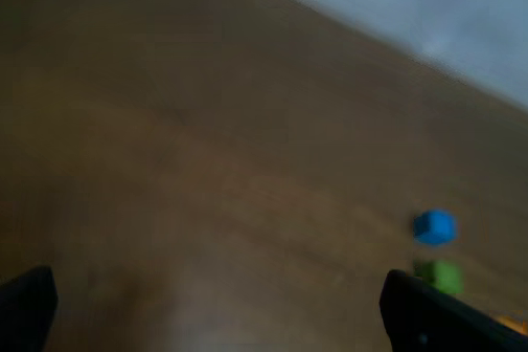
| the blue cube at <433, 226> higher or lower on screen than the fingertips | higher |
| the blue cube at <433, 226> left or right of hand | right |
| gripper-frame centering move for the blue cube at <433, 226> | right: 21.5 centimetres and down: 14.2 centimetres |
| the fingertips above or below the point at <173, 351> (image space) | above |
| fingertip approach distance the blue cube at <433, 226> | 23.0 centimetres |
